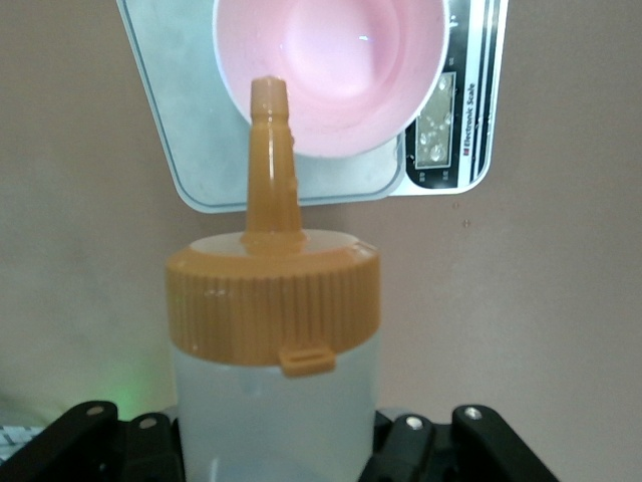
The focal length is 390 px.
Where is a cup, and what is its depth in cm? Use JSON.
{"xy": [346, 55], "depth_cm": 20.2}
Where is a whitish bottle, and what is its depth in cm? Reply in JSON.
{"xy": [271, 402], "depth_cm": 7.6}
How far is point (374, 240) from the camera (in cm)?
29.6
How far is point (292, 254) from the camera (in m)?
0.082
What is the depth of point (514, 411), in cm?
36.7
